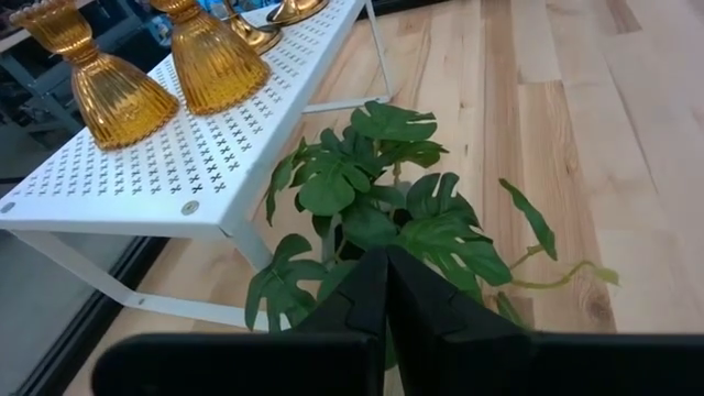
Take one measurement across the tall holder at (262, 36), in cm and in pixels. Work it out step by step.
True size ~ 4.5 cm
Edges: (227, 18), (275, 44)
Apparent size = sqrt((275 - 227)**2 + (44 - 18)**2) = 55 px
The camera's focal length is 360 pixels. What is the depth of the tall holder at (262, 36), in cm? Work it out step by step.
Depth = focal length * true size / apparent size = 360 * 4.5 / 55 = 29.5 cm
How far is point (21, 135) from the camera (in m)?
2.745
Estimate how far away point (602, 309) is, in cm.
23.1
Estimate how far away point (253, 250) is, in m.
0.191
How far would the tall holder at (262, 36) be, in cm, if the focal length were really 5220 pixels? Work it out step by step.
Depth = focal length * true size / apparent size = 5220 * 4.5 / 55 = 427.1 cm
